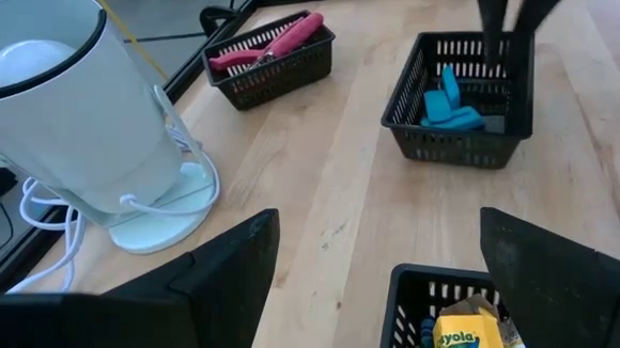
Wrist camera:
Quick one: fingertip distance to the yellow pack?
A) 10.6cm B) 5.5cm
A) 10.6cm
